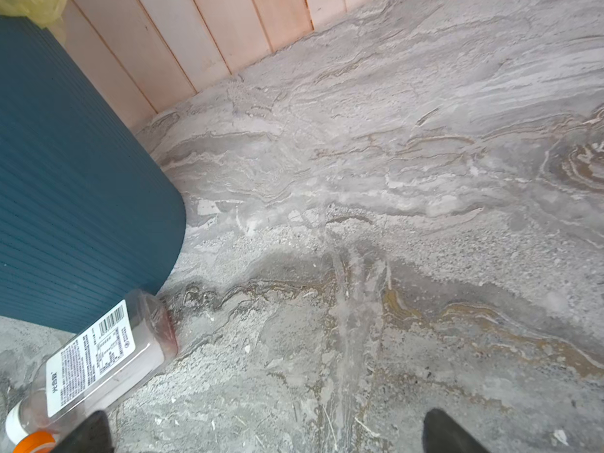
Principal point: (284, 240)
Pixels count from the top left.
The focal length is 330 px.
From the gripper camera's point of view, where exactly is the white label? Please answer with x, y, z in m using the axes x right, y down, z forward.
-0.165, 0.104, 0.285
